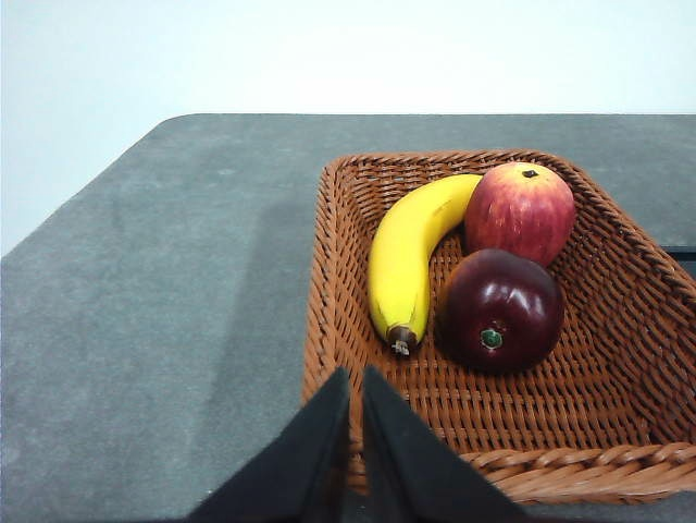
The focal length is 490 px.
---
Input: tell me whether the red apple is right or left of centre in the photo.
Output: right
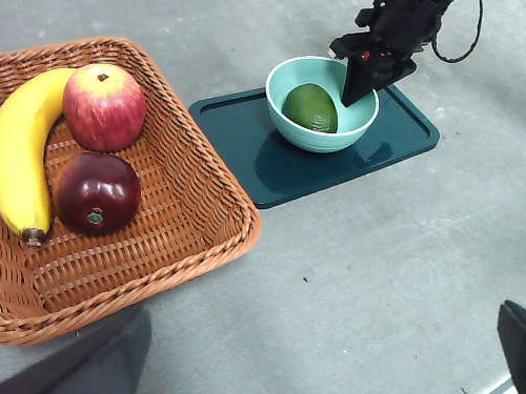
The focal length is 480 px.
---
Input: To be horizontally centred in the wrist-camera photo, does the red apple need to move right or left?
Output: right
